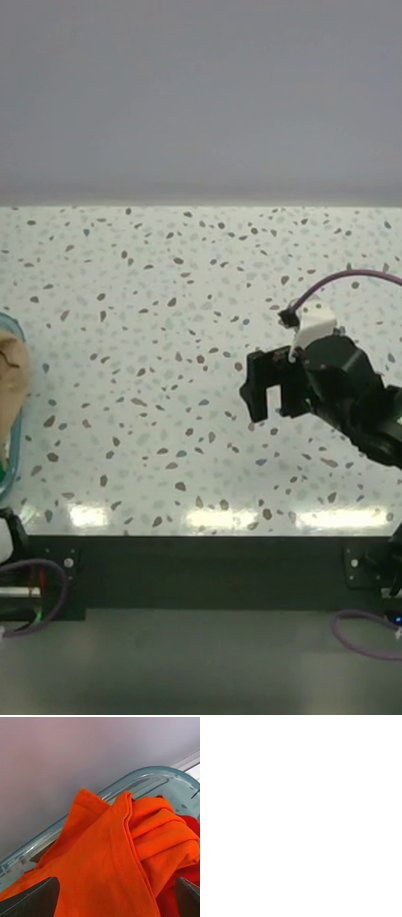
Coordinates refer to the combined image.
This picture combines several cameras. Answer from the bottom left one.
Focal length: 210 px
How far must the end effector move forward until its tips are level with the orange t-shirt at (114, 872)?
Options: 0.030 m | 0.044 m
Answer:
0.030 m
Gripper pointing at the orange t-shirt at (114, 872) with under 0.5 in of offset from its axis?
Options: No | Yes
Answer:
No
